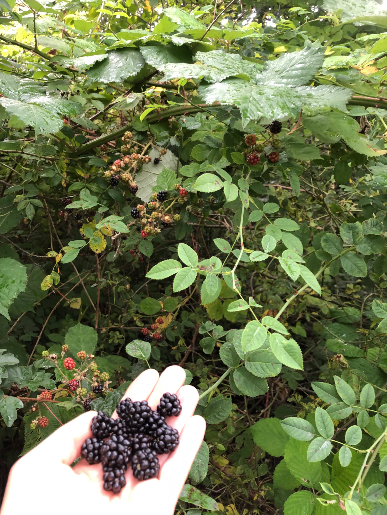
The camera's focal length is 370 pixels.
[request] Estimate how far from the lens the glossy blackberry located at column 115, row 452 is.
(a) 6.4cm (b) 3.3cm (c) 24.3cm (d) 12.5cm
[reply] c
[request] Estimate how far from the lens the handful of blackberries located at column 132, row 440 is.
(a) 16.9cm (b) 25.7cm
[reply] b
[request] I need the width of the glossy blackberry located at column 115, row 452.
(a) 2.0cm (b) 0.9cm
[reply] a
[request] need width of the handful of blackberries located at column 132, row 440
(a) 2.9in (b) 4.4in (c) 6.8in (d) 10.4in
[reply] a
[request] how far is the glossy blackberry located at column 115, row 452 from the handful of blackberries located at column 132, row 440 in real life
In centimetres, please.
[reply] 1.7cm
